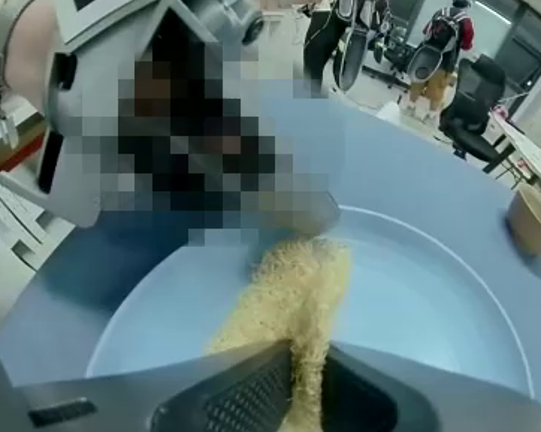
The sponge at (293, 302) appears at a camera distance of 114 mm.
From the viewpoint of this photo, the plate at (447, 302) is 125 mm away.
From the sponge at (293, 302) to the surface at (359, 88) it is 3424 mm.
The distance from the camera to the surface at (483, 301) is 111 mm.
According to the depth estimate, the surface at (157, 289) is 105 mm from the camera.
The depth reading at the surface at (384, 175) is 231 mm.
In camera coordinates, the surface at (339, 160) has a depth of 235 mm.
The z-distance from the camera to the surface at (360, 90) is 2727 mm.
